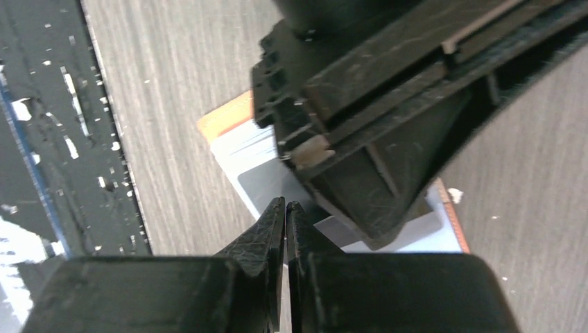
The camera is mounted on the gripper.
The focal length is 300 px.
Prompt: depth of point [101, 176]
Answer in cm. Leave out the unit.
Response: 18.6

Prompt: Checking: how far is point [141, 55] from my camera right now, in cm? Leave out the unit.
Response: 15.7

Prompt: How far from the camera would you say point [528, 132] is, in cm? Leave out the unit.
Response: 15.0

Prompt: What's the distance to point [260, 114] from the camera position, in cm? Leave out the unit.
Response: 8.5

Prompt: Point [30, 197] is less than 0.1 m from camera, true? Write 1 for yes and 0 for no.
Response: 0

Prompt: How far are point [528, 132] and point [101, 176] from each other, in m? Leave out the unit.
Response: 0.242

